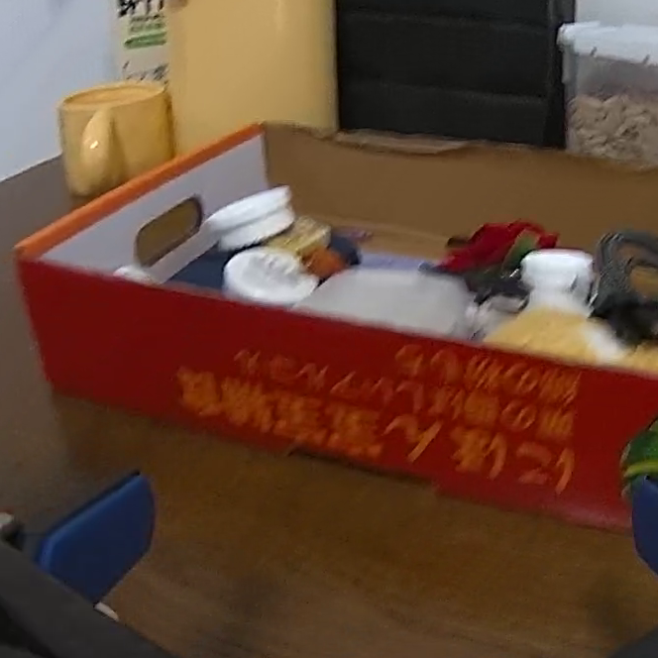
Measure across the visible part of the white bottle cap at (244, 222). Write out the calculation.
Real span ~ 3.9 cm
Opposite edges: (214, 233), (291, 207)
Apparent span = sqrt((291 - 214)**2 + (233 - 207)**2) = 81 px
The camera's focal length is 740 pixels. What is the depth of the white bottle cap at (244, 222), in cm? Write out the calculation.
Distance from the camera = focal length * real span / apparent span = 740 * 3.9 / 81 = 35.6 cm
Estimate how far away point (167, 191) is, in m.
0.388
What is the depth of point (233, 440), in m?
0.289
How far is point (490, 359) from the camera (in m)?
0.227
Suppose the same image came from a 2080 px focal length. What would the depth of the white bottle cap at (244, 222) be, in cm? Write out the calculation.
Distance from the camera = focal length * real span / apparent span = 2080 * 3.9 / 81 = 100.1 cm
